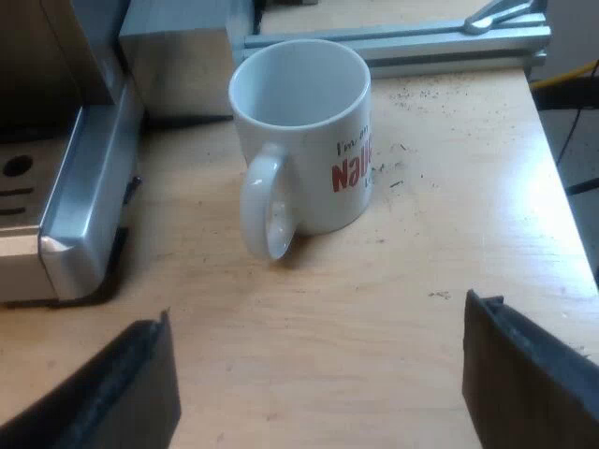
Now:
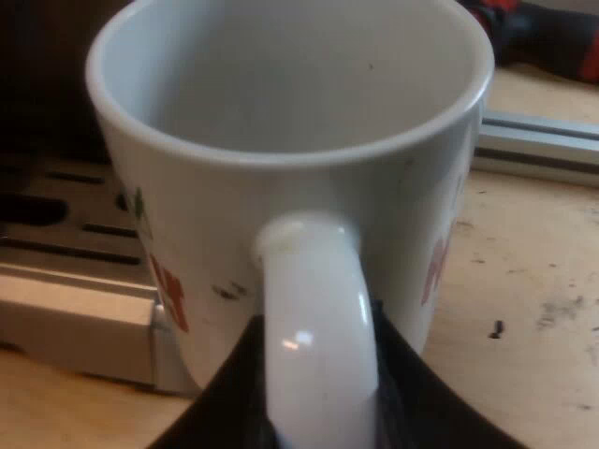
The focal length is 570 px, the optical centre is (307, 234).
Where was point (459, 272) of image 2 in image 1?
hidden
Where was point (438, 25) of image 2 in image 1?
out of view
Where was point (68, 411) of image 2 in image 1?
[4, 334]
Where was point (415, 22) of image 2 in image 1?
out of view
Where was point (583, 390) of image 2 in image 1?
[382, 229]
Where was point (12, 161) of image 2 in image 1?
out of view
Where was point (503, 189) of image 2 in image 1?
hidden
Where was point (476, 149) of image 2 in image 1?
hidden
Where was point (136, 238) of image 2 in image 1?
[17, 194]
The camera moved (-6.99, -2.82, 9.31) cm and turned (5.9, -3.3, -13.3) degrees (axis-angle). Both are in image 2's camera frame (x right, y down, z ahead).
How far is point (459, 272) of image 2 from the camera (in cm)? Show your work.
Same point in image 1: hidden, so can't triangulate
Depth by eye ≈ 34.3 cm
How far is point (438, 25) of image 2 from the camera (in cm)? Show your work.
Same point in image 1: out of view, so can't triangulate
Depth by eye ≈ 13.6 cm
